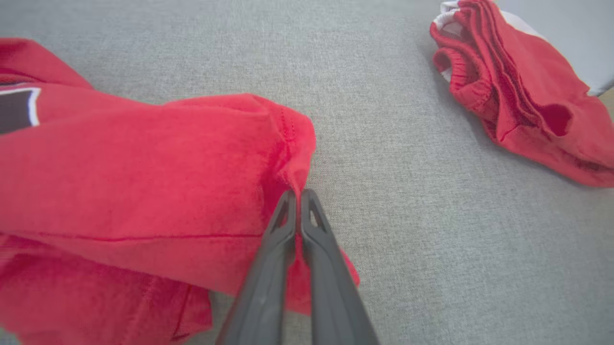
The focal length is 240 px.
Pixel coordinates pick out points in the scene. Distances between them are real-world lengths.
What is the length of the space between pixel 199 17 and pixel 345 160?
0.186 metres

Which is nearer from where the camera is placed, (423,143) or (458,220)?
(458,220)

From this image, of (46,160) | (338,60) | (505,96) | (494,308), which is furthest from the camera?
(338,60)

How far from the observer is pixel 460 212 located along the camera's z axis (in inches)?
6.11

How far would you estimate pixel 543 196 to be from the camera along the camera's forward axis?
171 mm

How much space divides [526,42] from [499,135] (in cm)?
13.3

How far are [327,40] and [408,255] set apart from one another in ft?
0.630

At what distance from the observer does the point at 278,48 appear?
0.195m

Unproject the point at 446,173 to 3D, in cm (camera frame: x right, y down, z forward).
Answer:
(9.8, -1.2, 16.5)

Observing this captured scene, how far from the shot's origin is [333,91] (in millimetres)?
181

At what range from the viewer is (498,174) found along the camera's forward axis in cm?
17.2

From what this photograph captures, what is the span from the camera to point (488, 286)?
0.140 meters

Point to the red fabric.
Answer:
(159, 177)

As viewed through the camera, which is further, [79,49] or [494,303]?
[79,49]

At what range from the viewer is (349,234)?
5.47 inches

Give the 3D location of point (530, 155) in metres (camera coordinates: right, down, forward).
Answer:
(0.161, -0.025, 0.165)

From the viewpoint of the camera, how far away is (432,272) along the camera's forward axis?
138 millimetres

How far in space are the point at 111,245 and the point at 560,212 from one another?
276 millimetres
